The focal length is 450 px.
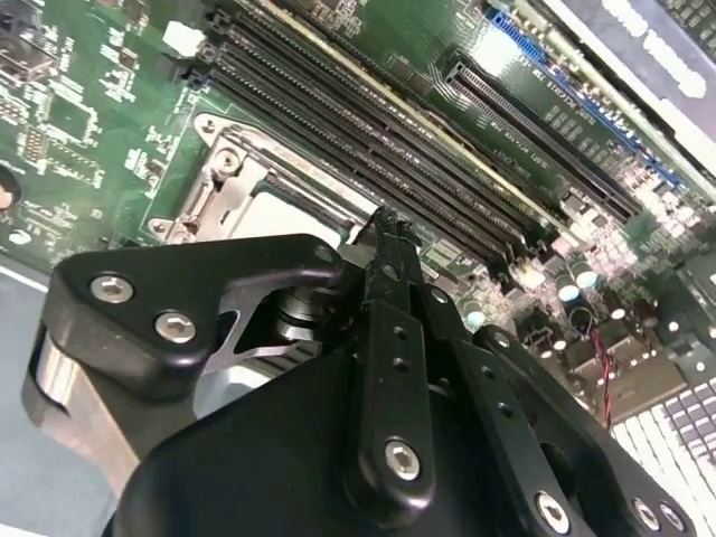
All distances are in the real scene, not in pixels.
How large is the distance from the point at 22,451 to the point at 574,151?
14.42 inches

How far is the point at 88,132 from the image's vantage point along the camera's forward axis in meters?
0.17

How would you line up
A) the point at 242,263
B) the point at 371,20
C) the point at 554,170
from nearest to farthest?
1. the point at 242,263
2. the point at 371,20
3. the point at 554,170

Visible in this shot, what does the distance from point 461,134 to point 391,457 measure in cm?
12.4

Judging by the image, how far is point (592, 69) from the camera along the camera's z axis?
7.8 cm

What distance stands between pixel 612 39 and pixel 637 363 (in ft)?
0.56

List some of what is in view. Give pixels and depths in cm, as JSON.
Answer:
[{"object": "cpu", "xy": [279, 208], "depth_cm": 17.4}]

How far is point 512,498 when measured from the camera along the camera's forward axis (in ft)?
0.21

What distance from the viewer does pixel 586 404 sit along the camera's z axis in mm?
204

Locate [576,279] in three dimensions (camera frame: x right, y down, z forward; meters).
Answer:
(0.093, 0.005, 0.186)

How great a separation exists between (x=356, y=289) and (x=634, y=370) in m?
0.16

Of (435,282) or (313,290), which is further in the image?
(435,282)

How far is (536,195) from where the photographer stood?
0.559 ft

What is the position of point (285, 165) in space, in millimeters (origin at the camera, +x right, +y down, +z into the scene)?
(-26, -38, 168)

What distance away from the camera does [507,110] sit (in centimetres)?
14.2

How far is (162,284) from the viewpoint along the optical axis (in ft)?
0.25

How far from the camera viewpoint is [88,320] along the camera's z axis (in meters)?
0.07

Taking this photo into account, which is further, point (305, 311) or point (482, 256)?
point (482, 256)
